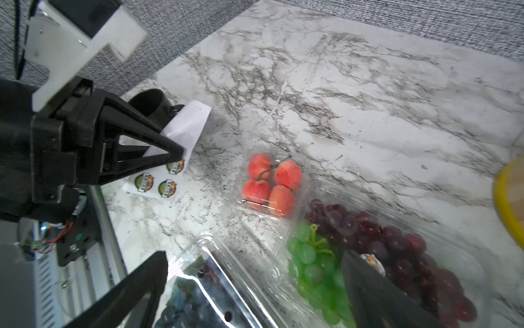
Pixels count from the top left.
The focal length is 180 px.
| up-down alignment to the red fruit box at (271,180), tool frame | down by 6.8 centimeters |
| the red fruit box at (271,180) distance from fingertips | 19.4 centimeters |
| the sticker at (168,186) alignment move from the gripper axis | left by 9.7 centimeters; down by 2.7 centimeters |
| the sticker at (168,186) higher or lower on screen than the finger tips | higher |
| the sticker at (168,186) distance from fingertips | 14.5 centimeters |
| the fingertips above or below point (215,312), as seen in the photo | above |
